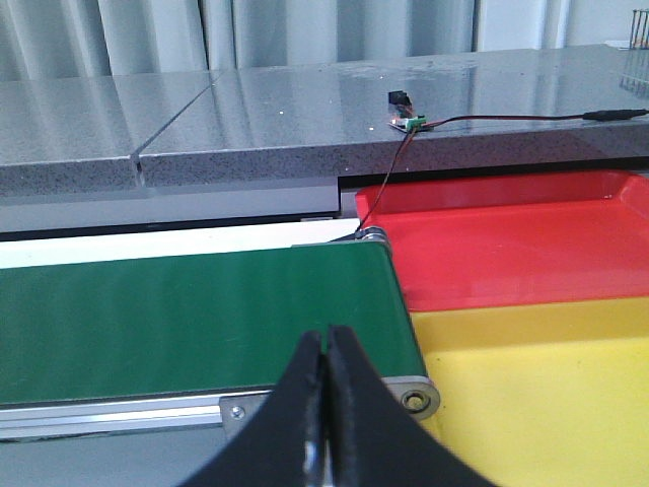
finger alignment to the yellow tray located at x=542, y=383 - Right 146 millimeters; down 146 millimeters
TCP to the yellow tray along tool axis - 188 millimeters
